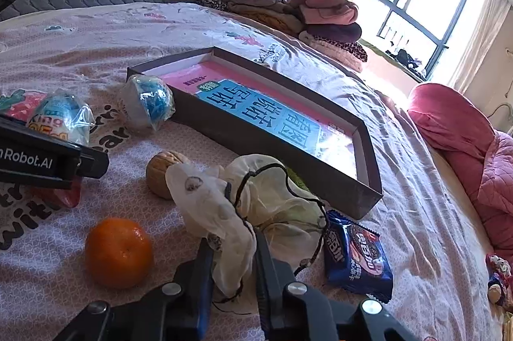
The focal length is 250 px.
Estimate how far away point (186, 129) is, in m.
0.237
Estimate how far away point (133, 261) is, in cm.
11.0
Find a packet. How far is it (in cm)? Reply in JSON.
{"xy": [356, 264], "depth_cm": 14.5}
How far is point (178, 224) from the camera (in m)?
0.154
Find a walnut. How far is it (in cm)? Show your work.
Position in the image: (163, 160)
Edges: (154, 193), (174, 151)
Size in pixels = √((174 - 154)² + (193 - 151)²) = 47 px
True size ≈ 3.1 cm
Distance = focal length · true size / size in pixels = 250 · 3.1 / 47 = 16.5 cm
